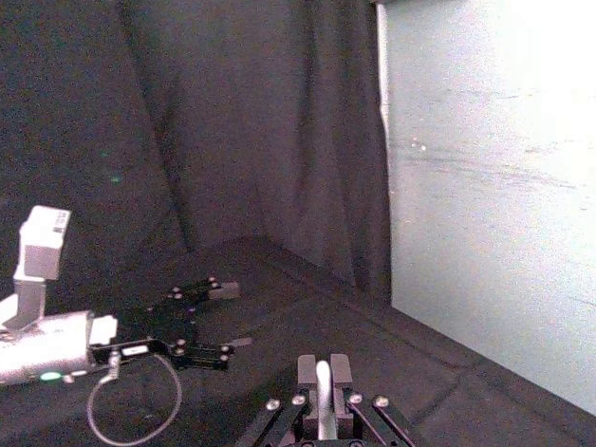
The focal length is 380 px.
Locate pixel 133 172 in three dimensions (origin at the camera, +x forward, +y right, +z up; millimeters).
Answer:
(750, -332, 103)

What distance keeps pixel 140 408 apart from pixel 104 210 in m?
0.443

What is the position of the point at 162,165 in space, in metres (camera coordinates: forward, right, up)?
(0.776, -0.281, 0.121)

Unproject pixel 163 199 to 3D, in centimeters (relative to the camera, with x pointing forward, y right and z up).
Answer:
(79.9, -28.8, 5.1)

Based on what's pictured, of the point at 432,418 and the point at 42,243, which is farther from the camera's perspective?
the point at 432,418

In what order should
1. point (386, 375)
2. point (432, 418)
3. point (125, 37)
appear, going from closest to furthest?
point (432, 418) < point (386, 375) < point (125, 37)

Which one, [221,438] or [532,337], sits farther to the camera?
[532,337]

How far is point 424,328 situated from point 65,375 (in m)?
0.427

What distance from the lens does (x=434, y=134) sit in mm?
774

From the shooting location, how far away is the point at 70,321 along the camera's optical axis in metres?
0.352

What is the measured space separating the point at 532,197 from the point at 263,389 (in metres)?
0.552

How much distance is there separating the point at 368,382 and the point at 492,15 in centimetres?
61.3

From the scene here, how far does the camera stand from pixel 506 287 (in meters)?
0.737

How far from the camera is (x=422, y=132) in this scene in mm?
795

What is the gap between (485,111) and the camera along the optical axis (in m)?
0.674

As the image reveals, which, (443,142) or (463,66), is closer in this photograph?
(463,66)

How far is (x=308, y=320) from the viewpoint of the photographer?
56.1 centimetres

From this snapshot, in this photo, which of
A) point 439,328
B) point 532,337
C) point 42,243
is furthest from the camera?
point 439,328

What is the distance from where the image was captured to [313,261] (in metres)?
0.969

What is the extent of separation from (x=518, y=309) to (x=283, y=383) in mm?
531

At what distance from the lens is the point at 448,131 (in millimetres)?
746

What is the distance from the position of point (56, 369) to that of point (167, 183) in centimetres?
50.7

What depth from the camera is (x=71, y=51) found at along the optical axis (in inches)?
25.33
